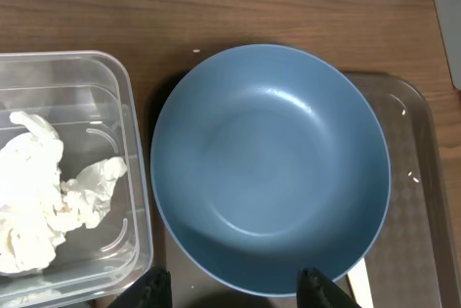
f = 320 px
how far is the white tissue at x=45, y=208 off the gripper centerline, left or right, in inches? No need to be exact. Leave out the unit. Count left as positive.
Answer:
+5
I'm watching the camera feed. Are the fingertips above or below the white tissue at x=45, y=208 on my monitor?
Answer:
below
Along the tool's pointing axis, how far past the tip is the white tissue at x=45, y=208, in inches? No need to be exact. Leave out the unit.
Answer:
4
